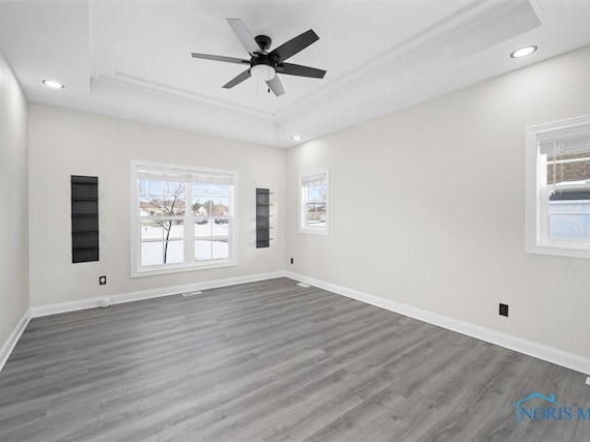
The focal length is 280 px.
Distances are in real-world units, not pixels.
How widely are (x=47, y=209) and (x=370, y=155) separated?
14.2 ft

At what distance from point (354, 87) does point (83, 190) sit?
380 cm

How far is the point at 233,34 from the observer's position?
266cm

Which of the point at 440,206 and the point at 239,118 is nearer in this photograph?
the point at 440,206

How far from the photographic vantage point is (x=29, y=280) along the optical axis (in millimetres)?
3437

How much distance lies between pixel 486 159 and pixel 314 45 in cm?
210

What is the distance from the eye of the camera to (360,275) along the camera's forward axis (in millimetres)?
4244

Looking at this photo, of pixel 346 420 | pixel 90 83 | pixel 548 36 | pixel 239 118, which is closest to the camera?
pixel 346 420

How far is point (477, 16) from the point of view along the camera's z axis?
236 cm

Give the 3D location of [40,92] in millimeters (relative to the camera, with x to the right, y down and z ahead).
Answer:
(-2903, -1471, 3220)

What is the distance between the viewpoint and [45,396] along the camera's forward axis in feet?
6.45

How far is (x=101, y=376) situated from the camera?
87.4 inches

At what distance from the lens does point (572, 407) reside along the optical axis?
6.28ft

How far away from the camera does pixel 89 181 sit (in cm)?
378

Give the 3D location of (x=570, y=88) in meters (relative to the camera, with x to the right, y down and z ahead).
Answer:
(2.35, -1.13, 2.40)

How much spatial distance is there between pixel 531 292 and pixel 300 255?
3518 millimetres

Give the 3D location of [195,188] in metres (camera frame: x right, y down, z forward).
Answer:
(-1.69, -0.55, 4.79)

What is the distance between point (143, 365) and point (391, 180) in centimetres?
344

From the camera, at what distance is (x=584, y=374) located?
230 centimetres

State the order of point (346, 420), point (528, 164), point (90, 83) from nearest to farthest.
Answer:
1. point (346, 420)
2. point (528, 164)
3. point (90, 83)

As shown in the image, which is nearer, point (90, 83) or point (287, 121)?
point (90, 83)

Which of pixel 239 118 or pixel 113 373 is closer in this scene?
pixel 113 373

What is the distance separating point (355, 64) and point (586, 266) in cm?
287
